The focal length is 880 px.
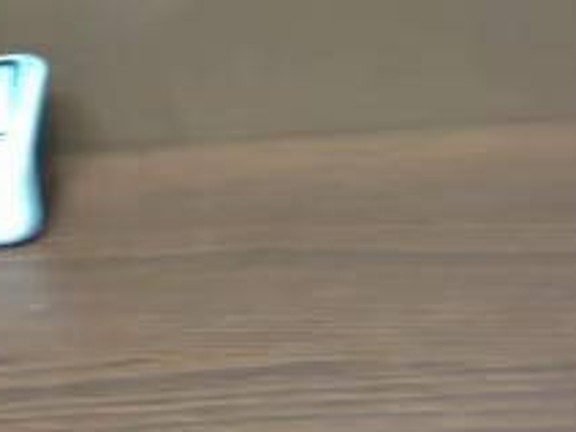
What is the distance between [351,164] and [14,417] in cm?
29.0

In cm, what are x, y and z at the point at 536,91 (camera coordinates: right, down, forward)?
(15.9, -8.3, 61.2)

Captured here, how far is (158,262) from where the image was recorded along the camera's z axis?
1.668ft

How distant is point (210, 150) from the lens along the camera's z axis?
25.17 inches

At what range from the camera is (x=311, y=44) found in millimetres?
612

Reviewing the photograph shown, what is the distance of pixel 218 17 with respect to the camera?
0.61 m

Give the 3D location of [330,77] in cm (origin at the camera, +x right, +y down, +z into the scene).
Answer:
(2.7, -9.6, 62.3)

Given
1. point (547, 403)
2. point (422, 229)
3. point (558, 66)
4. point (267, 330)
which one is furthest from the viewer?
point (558, 66)

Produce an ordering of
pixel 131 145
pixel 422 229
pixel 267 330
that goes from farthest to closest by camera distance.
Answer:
pixel 131 145 → pixel 422 229 → pixel 267 330

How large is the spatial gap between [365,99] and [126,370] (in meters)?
0.29

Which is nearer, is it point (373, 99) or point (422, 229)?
point (422, 229)

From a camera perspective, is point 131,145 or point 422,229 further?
point 131,145

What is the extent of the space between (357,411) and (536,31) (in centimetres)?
31.6

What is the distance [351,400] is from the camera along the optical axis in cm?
39.2

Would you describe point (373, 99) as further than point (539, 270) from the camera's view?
Yes

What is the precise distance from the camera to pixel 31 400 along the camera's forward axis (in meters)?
0.41

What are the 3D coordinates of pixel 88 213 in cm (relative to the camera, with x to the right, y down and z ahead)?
(-13.2, -0.2, 56.9)

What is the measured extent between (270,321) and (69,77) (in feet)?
0.97

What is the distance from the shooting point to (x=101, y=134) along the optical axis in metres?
0.67

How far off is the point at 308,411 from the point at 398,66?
29.9 centimetres

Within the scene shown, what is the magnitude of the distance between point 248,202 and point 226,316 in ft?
0.41

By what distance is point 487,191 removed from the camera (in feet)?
1.79

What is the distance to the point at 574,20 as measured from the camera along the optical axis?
587 mm
